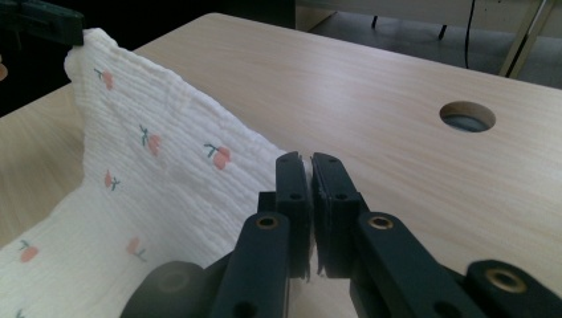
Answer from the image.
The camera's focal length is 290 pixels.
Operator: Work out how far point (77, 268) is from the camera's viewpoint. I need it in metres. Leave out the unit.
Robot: 0.237
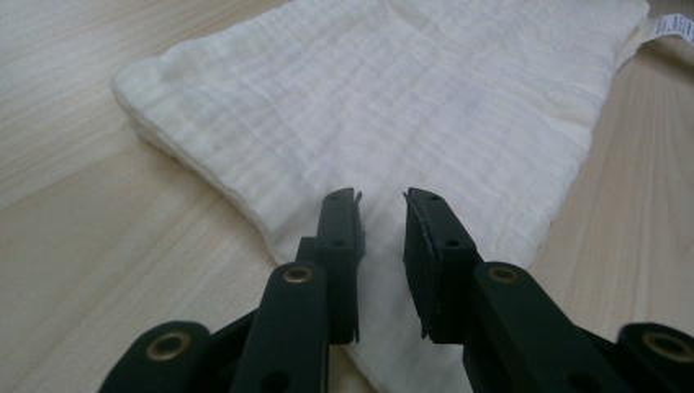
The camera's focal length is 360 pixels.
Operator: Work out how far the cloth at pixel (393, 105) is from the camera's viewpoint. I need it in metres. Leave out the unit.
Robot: 0.147
